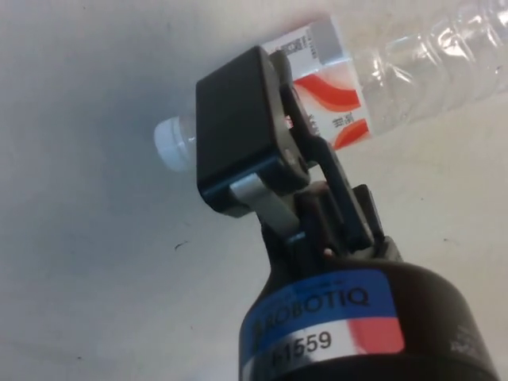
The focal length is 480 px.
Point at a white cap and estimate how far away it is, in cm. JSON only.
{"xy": [168, 136], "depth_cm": 28.1}
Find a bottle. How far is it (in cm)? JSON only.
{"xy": [360, 94], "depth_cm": 24.3}
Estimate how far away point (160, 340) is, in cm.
50.1
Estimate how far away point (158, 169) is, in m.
0.34
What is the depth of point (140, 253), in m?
0.41
